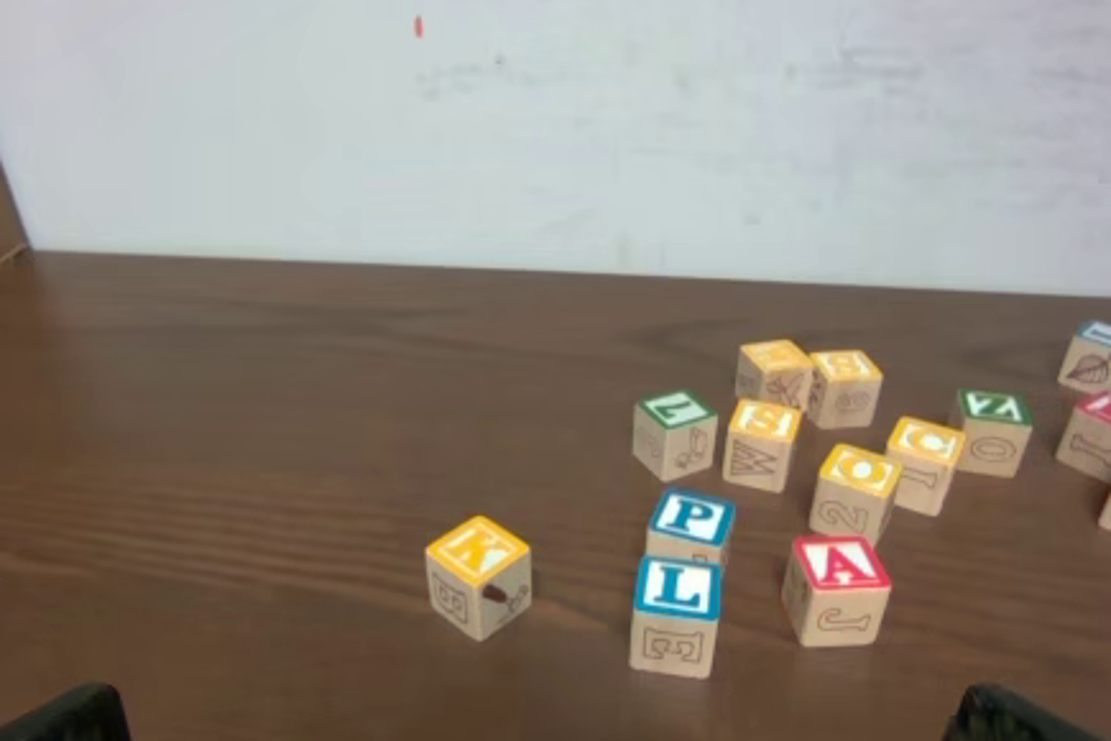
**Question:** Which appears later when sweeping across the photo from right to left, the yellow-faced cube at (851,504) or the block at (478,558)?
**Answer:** The block.

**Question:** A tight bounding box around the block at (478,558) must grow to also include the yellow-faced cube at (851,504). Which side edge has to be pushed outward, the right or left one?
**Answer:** Right.

